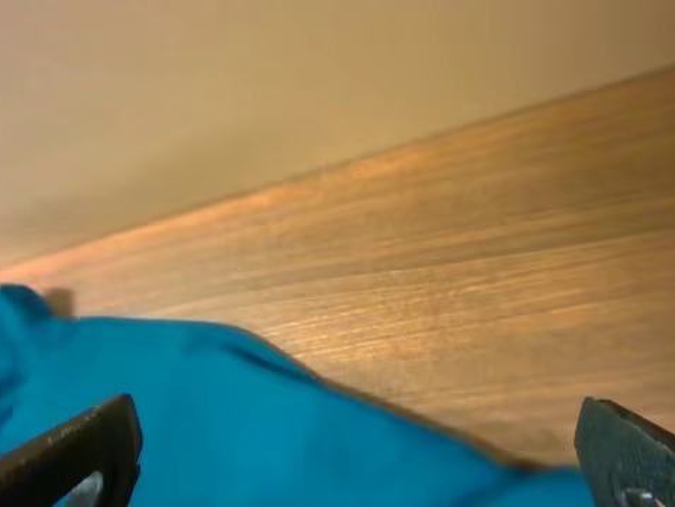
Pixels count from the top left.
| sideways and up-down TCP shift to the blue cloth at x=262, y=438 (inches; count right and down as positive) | [-3.1, +7.4] |
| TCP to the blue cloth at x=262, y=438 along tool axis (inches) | 6.7 |
